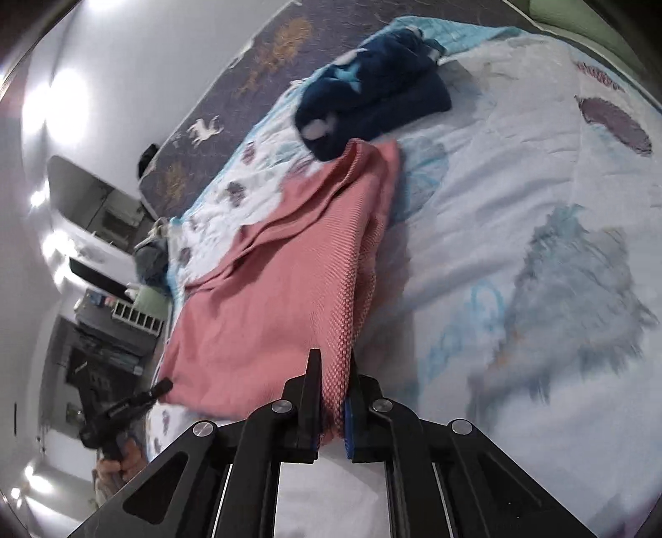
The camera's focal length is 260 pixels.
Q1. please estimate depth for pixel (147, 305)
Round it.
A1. Close to 114 cm.

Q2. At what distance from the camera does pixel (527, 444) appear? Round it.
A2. I'd estimate 6 cm.

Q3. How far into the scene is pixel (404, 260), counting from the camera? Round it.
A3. I'd say 16 cm.

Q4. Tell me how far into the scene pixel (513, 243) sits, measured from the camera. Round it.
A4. 11 cm from the camera.

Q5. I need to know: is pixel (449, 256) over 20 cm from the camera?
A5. Nope.

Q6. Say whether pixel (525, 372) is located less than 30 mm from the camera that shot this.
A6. Nope.

